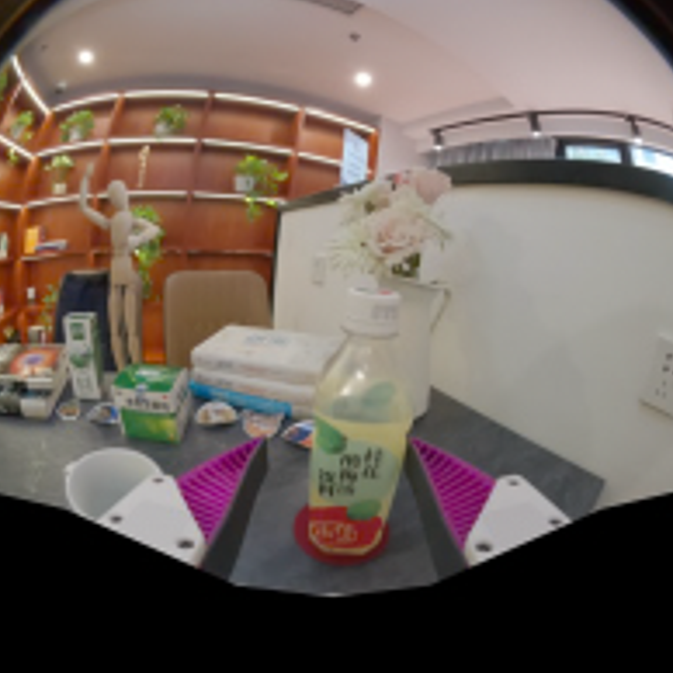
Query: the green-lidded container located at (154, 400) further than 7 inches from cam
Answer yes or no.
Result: yes
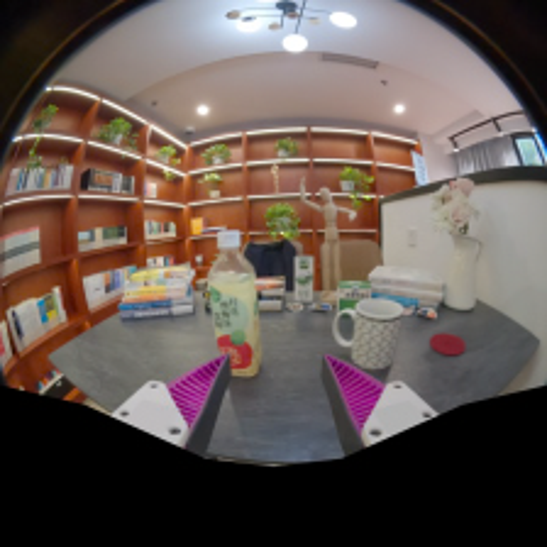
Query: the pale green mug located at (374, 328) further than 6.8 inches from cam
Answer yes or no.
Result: yes
